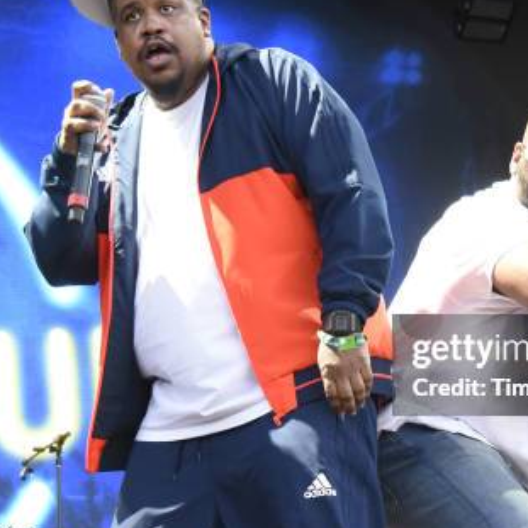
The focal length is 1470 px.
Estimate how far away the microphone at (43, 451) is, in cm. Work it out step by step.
Edges: (20, 463), (70, 436)
Real span across the view ≈ 19.3 cm
Span in pixels = √((70 - 20)² + (463 - 436)²) = 57 px
Depth = focal length × real span / span in pixels = 1470 × 19.3 / 57 = 497.7 cm
